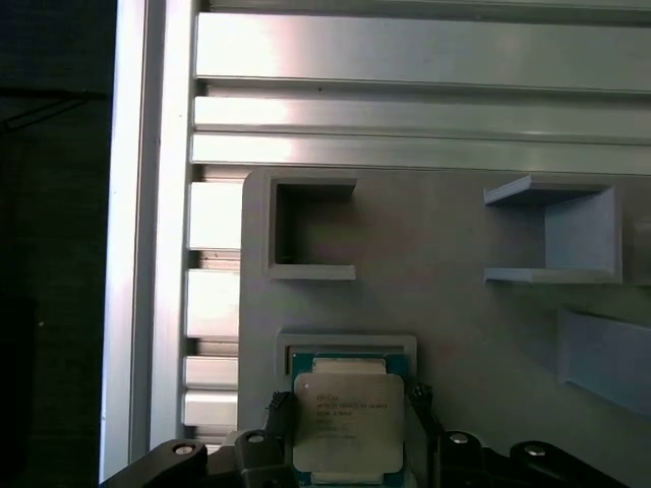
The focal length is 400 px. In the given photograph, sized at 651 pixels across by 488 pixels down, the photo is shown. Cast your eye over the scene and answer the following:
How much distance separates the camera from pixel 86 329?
3.321 ft

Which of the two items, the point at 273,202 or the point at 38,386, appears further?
the point at 38,386

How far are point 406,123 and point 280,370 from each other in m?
0.124

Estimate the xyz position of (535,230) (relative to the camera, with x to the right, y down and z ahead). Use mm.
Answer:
(94, -9, 179)

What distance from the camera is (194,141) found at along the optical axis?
0.186m

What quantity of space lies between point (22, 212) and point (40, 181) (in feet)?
0.302

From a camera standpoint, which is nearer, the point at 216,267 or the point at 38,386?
the point at 216,267

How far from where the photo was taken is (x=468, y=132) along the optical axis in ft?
0.614

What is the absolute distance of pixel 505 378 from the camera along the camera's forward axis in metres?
0.178

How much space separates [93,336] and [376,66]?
3.510 ft

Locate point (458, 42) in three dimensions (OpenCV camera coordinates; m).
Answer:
(0.063, -0.097, 0.187)

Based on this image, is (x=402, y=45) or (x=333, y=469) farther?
(x=402, y=45)

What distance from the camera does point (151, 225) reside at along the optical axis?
18.7 cm

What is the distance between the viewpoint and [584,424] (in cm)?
17.8

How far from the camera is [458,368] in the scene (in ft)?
0.583

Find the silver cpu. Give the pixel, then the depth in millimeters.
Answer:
(345, 427), 153 millimeters

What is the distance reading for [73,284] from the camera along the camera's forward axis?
1017 millimetres

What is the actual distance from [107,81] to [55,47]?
6.60 inches
